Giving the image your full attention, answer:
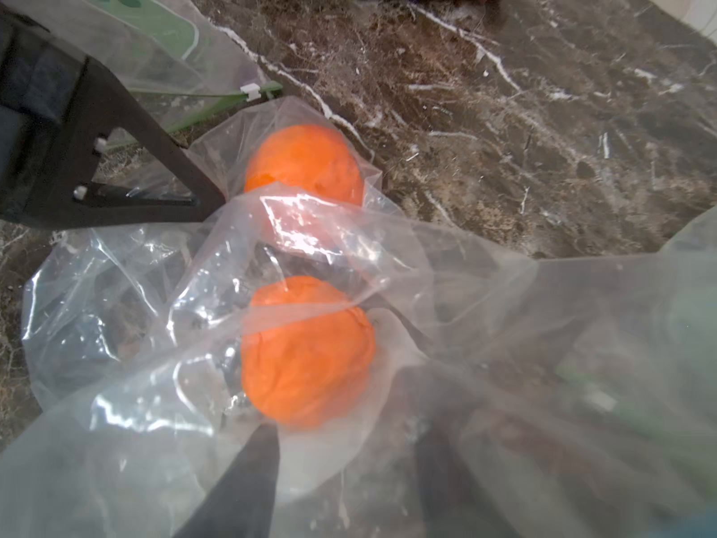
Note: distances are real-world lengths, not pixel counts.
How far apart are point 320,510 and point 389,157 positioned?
9.12 inches

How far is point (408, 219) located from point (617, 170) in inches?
7.15

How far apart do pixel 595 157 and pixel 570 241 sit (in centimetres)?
8.4

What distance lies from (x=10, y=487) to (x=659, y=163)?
49.7cm

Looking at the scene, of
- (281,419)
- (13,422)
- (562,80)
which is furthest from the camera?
(562,80)

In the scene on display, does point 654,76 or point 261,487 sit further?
point 654,76

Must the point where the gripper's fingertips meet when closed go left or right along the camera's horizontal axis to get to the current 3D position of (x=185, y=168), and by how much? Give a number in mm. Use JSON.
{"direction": "left", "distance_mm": 85}

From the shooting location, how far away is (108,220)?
135 millimetres

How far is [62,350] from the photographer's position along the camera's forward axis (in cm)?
18.6

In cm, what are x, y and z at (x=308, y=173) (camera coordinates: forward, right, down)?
(16.4, -2.8, -4.9)

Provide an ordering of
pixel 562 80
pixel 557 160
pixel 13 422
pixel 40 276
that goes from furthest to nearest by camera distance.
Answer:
pixel 562 80 → pixel 557 160 → pixel 40 276 → pixel 13 422

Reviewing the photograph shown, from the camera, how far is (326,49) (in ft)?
0.956

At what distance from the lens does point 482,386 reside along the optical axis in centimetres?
19.4

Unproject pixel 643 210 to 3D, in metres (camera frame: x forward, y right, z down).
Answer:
(0.245, 0.222, -0.043)

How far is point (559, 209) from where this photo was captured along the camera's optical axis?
241mm

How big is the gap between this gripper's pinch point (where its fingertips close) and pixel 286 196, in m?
0.112

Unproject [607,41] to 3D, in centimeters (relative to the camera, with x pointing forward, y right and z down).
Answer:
(31.1, 24.9, -21.3)

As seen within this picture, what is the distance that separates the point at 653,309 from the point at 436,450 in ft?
0.728

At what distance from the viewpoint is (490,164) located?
0.253 m

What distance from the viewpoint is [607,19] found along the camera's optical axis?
0.323 metres

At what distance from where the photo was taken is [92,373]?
181 mm

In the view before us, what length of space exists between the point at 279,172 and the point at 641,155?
302mm

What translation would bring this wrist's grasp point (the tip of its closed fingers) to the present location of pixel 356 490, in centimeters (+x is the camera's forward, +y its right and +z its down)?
(7.5, 0.2, 6.6)

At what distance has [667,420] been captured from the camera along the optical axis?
7.16 inches

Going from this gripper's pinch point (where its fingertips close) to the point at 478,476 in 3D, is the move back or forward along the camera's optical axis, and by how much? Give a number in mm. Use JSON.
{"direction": "forward", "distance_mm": 82}

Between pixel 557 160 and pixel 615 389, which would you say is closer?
pixel 615 389

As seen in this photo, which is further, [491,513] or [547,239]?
[547,239]
